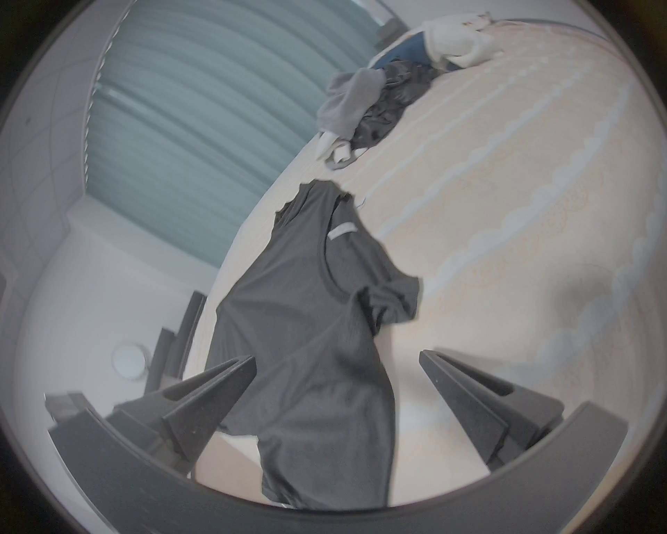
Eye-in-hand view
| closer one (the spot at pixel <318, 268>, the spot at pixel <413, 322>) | the spot at pixel <413, 322> |
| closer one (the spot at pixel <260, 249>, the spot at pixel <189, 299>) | the spot at pixel <260, 249> |
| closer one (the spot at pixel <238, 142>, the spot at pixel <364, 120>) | the spot at pixel <364, 120> |
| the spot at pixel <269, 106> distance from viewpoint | 1.070 metres |
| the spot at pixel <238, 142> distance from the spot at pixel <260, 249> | 1.401 metres |
